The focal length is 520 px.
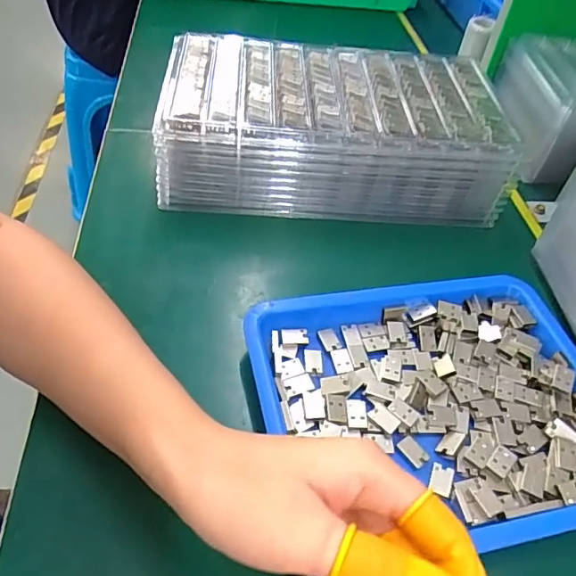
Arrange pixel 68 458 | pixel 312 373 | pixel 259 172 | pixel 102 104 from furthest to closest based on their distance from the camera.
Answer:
pixel 102 104 > pixel 259 172 > pixel 312 373 > pixel 68 458

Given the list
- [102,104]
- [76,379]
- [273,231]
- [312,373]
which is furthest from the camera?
[102,104]

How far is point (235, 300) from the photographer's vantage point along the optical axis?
378 mm

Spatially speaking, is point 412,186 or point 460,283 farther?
point 412,186

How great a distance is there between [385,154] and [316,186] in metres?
0.062

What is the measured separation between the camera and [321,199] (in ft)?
1.448

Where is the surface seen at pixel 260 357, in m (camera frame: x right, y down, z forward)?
(-0.017, 0.043, 0.316)

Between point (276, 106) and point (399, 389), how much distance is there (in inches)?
9.61

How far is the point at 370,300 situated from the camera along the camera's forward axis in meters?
0.357

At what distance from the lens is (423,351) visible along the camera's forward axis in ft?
1.156

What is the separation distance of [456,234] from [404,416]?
0.215 m

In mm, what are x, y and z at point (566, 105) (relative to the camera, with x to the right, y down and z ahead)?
(253, -165, 468)

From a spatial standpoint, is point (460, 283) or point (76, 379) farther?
point (460, 283)

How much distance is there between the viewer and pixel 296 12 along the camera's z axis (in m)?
0.801

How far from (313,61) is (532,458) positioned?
1.248 feet

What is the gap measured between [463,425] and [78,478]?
227mm

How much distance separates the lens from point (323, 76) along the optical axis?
0.467 m

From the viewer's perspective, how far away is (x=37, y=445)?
286 mm

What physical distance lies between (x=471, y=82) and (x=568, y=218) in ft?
0.536

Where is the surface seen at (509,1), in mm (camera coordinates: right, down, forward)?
(242, -313, 565)

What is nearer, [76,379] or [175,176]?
[76,379]

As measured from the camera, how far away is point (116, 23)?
1.038 meters

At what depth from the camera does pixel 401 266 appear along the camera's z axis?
0.479 m
